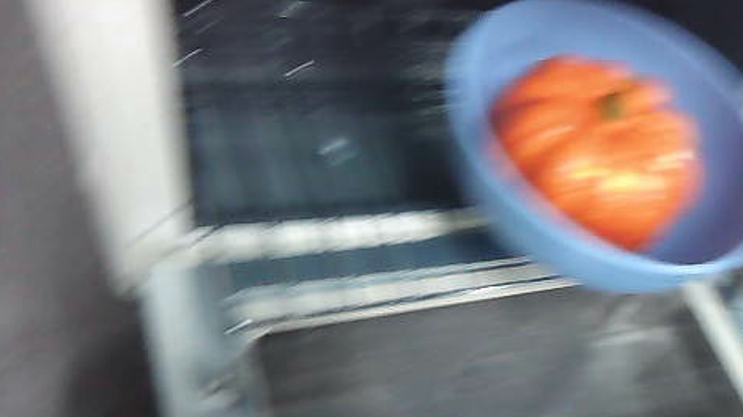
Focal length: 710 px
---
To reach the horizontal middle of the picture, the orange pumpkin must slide left.
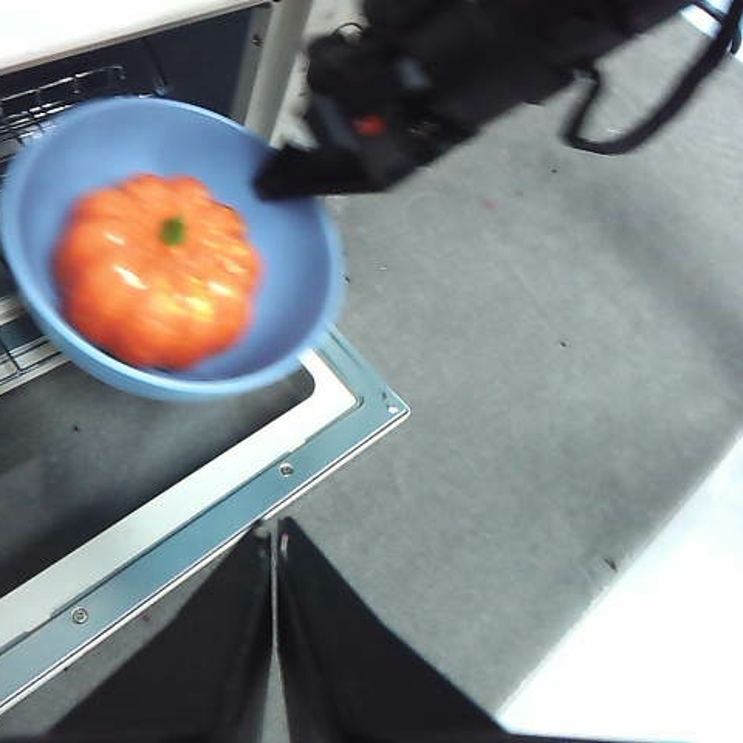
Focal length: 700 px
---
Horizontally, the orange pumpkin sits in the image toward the left.
